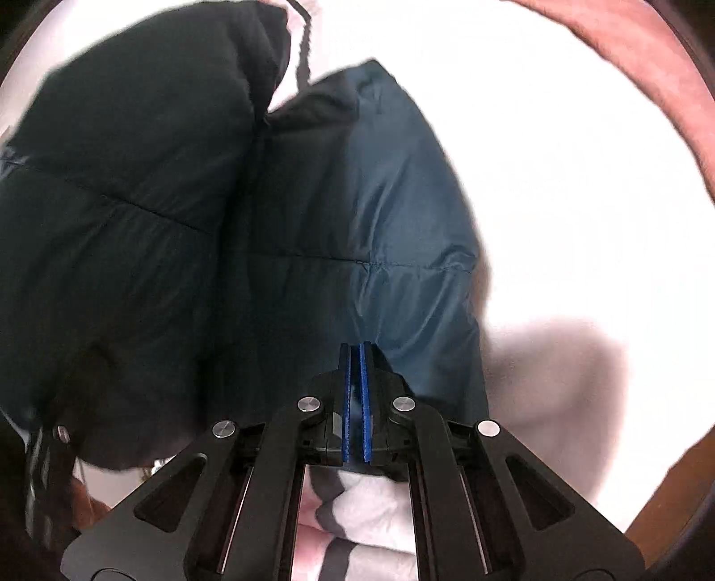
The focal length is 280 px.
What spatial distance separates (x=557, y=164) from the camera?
11.6 cm

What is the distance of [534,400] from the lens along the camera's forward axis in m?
0.095

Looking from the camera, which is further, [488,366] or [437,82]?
[437,82]

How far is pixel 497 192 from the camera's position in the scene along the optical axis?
0.445 ft

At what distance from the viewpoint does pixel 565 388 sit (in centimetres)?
8.8

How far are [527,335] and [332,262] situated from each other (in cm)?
10.9

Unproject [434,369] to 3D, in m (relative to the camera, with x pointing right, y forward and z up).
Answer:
(0.033, 0.105, -0.035)

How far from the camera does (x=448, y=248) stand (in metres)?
0.115

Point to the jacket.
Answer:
(357, 214)

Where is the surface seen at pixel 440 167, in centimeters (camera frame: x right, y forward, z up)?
(4.5, 12.9, 6.2)

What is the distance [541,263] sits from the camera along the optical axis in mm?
113

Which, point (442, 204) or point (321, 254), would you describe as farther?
point (321, 254)

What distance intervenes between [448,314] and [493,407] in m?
0.051

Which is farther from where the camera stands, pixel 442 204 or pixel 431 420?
pixel 442 204

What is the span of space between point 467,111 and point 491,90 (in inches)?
1.28

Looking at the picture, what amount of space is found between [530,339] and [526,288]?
0.025 meters

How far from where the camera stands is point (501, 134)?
140mm

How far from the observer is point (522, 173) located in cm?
12.8
